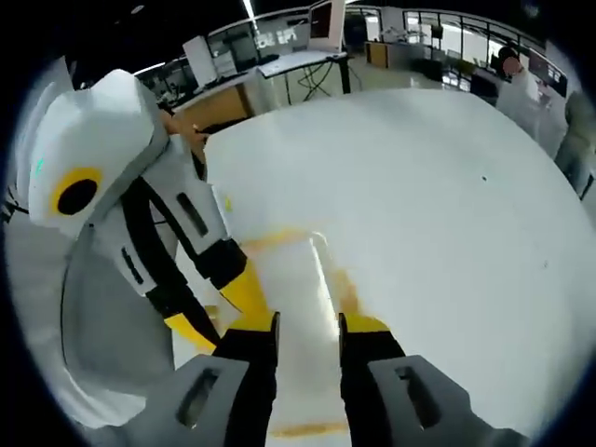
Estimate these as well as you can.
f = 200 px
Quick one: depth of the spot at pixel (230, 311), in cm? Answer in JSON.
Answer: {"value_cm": 21.9}
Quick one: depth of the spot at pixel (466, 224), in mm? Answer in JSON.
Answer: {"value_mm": 219}
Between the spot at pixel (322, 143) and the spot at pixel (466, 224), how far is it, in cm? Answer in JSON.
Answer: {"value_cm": 30.9}
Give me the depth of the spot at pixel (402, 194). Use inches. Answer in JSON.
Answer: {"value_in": 10.7}
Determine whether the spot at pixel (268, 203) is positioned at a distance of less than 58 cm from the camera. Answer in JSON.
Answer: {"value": true}
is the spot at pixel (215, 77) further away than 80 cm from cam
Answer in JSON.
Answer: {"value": true}
